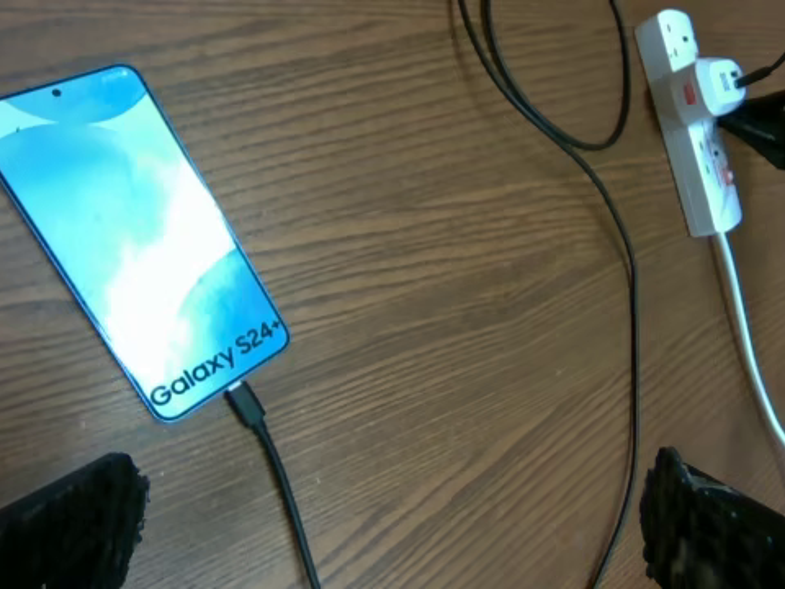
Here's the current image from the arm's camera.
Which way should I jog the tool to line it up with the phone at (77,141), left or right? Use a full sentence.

Relative to the gripper, the phone at (77,141) is on the left.

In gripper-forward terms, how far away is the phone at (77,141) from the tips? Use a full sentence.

The forward offset of the phone at (77,141) from the gripper's fingertips along the gripper's axis is 0.17 metres.

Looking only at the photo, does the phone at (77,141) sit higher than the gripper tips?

Yes.

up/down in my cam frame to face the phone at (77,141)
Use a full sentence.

To aim directly at the phone at (77,141), the end effector must shift, in its own camera frame, up.

